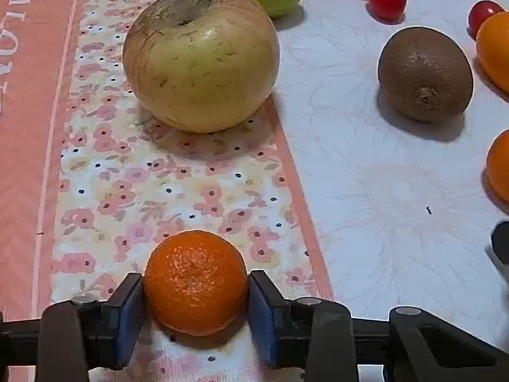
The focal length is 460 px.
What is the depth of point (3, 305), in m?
0.165
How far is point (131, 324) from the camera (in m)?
0.124
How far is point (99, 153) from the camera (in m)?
0.216
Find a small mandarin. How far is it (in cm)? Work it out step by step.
Position in the image: (196, 282)
Edge pixels: (195, 230), (195, 338)
Size in pixels = 338 - 230 = 108 px
Real size ≈ 3.6 cm
Depth = focal length × real size / size in pixels = 460 × 3.6 / 108 = 15.3 cm
